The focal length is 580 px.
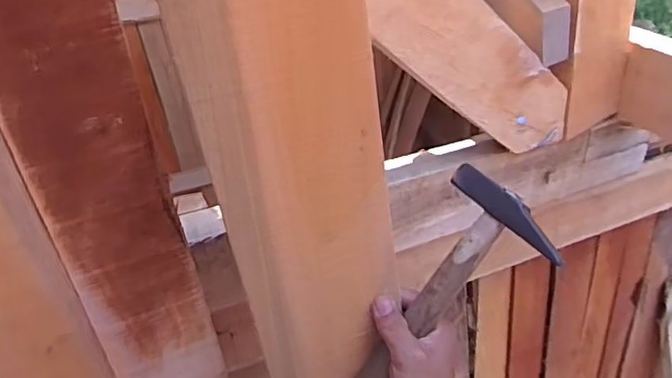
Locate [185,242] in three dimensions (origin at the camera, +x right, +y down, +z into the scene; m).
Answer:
(-0.122, 0.044, 0.486)

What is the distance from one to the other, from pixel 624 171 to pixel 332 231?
436mm

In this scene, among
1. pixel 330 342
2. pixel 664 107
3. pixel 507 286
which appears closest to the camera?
pixel 330 342

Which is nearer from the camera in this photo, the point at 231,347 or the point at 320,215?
the point at 320,215

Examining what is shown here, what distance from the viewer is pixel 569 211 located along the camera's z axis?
681 millimetres

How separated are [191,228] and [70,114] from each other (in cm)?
14.7

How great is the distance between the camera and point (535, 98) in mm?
554

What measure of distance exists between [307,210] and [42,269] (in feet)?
0.667

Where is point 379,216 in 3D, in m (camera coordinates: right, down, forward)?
(0.033, 0.021, 0.433)

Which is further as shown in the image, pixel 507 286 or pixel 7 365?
pixel 507 286

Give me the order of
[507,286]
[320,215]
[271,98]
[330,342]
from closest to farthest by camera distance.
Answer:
[271,98], [320,215], [330,342], [507,286]

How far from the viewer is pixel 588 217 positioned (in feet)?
2.332

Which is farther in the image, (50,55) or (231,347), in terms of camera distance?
(231,347)

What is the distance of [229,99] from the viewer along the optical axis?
0.364m

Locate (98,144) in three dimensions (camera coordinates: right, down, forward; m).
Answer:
(-0.164, -0.030, 0.420)

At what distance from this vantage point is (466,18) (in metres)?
0.487

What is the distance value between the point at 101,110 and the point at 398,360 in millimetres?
283

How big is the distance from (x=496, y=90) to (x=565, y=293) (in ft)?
1.262

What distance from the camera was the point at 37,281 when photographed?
45.4 cm

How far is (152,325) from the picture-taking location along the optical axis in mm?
510

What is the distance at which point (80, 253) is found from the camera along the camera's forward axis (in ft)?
1.487

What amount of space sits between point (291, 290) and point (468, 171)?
0.561 ft

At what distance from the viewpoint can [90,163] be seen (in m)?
0.424
